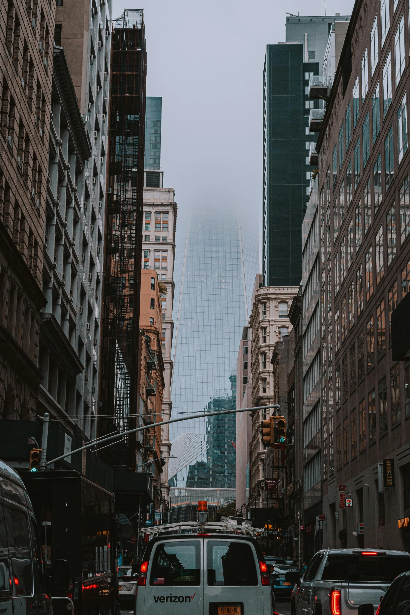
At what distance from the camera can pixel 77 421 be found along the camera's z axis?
5761cm

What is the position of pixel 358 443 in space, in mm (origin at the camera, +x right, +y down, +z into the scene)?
(8861, 7832, 53292)

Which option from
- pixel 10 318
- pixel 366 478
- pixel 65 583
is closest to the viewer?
pixel 65 583

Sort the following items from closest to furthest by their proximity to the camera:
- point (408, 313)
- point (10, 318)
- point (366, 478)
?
point (408, 313) → point (10, 318) → point (366, 478)

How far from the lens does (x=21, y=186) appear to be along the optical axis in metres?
38.0

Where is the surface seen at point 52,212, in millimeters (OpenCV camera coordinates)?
(-7816, -4887, 47240)

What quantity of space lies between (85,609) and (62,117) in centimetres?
3932

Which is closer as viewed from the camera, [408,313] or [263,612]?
[263,612]

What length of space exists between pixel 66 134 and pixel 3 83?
18622 millimetres

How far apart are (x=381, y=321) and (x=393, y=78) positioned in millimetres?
11949

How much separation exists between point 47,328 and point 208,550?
32.1 metres

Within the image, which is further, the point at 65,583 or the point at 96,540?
the point at 96,540

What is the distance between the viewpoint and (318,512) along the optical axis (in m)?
70.7

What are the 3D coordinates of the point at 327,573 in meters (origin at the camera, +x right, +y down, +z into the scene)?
(2.15, 4.65, 16.16)

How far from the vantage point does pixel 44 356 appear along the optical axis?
4714 cm

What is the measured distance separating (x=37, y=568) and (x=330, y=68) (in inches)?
2810

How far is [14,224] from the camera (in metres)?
36.8

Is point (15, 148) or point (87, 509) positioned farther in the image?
point (15, 148)

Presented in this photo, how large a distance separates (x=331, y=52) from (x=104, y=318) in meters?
29.0

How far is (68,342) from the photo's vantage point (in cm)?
5051

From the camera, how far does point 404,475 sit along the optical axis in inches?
1619

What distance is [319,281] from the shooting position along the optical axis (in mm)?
73282

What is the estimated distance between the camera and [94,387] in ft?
223
